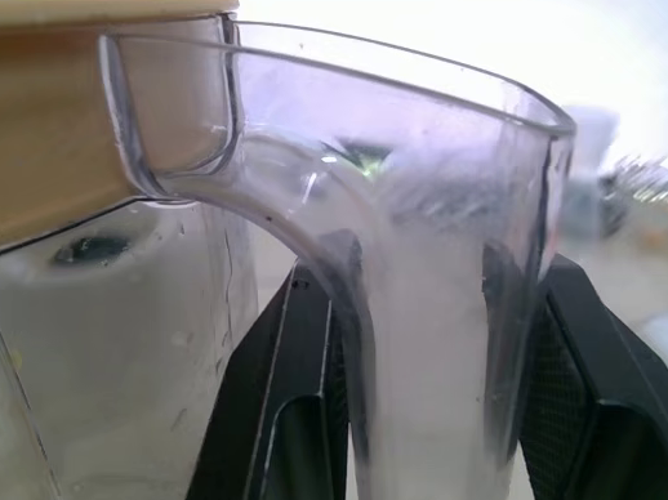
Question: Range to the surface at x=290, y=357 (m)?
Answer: About 0.067 metres

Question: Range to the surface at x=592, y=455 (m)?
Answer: About 0.061 metres

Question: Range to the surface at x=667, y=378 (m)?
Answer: About 0.063 metres

